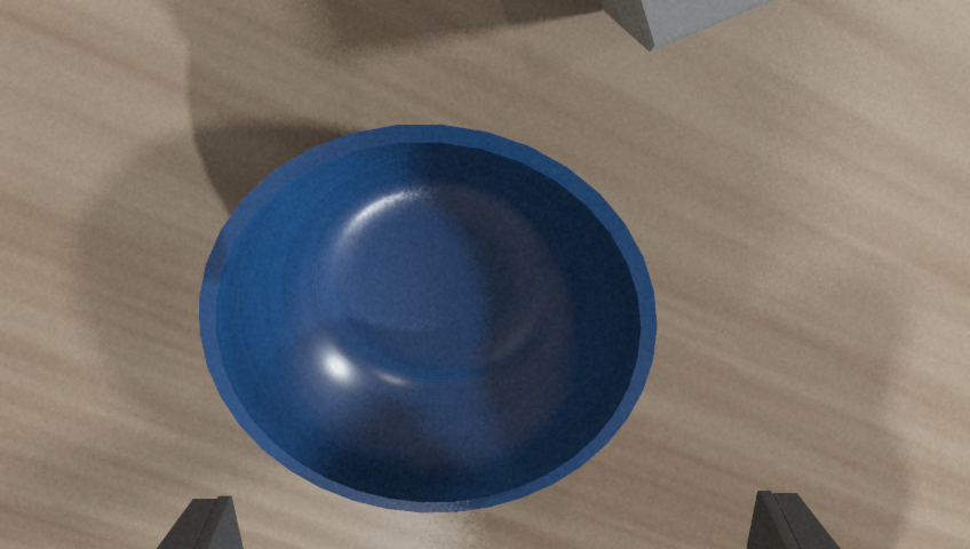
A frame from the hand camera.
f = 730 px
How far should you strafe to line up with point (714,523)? Right 0.06 metres
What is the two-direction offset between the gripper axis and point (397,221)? Left 0.02 metres; up 0.03 metres
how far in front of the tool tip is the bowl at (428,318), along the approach About 0.05 metres
